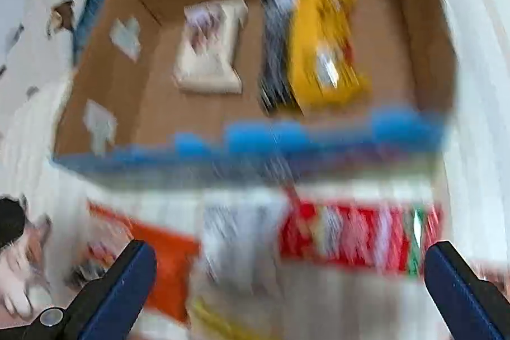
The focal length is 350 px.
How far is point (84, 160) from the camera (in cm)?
26.5
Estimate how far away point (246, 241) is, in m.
0.308
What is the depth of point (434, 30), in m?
0.232
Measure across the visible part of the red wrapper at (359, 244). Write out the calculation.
True size ≈ 5.4 cm
Opposite edges: (358, 267), (361, 204)
Size in pixels = √((361 − 358)² + (267 − 204)²) = 63 px
